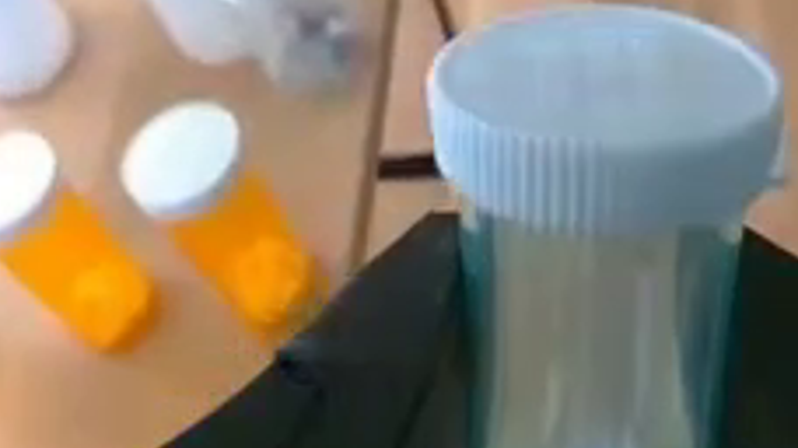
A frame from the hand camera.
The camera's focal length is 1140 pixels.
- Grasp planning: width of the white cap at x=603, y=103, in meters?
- 0.027 m.
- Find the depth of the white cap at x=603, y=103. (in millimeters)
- 86 mm.
